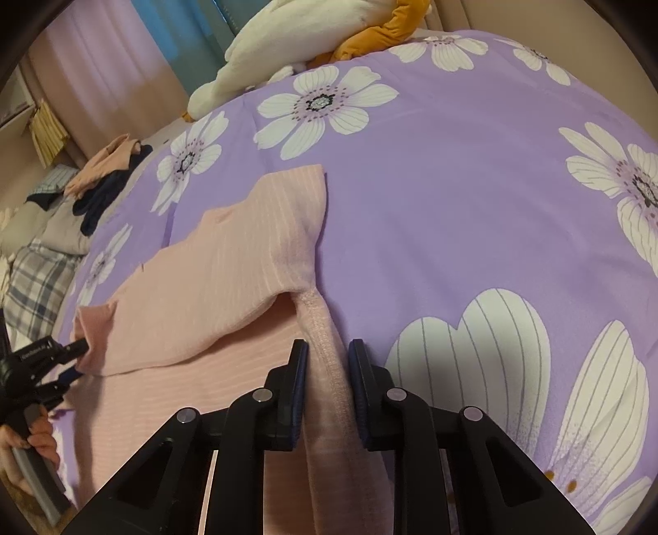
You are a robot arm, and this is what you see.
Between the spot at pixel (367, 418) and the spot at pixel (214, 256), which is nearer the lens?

That would be the spot at pixel (367, 418).

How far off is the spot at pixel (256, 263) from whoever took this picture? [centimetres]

Its depth is about 14.9 cm.

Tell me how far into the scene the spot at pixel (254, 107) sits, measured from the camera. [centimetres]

37.1 cm, roughly.

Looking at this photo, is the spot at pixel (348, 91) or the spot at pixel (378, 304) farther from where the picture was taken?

It would be the spot at pixel (348, 91).

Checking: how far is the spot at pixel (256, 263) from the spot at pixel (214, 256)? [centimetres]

Approximately 7.8 cm.

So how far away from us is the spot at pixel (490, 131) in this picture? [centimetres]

About 18.4 cm from the camera.

